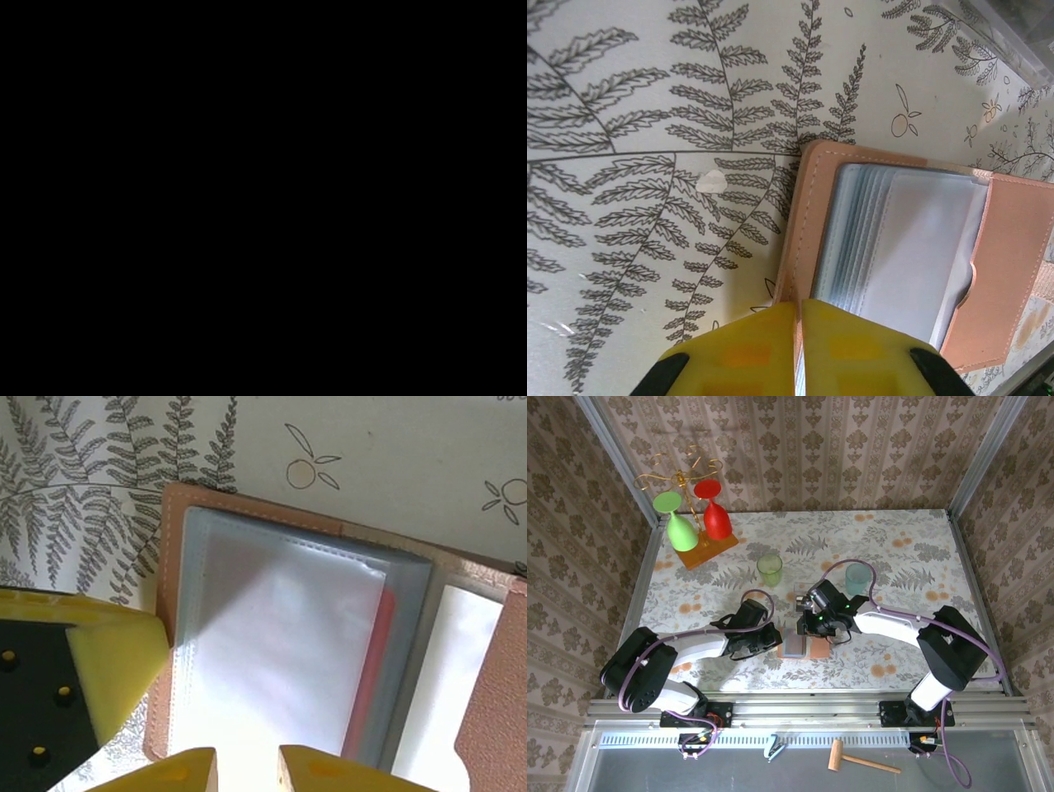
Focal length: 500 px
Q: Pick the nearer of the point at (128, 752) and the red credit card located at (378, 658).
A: the red credit card located at (378, 658)
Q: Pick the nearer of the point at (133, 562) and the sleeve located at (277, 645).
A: the sleeve located at (277, 645)
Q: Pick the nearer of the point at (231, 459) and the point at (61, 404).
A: the point at (231, 459)
